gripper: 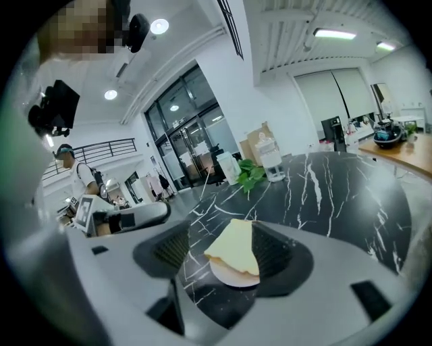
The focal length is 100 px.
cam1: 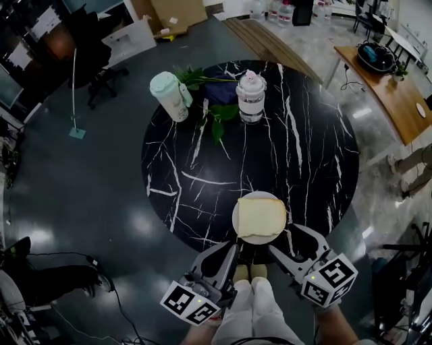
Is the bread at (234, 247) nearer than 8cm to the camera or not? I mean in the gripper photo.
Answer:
no
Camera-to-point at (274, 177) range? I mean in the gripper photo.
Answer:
The point at (274, 177) sits 39.8cm from the camera.
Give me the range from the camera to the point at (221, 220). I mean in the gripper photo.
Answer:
The distance between the lens and the point at (221, 220) is 32.1cm.
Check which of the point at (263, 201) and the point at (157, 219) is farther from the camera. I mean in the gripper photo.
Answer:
As for the point at (263, 201) and the point at (157, 219), the farther away is the point at (263, 201).
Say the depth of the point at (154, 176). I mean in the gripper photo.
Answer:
The range from the camera to the point at (154, 176) is 424.2cm.
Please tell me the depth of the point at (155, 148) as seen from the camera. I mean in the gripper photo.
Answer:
The distance from the camera to the point at (155, 148) comes out to 429.8cm.
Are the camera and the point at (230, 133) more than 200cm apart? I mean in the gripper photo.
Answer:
yes
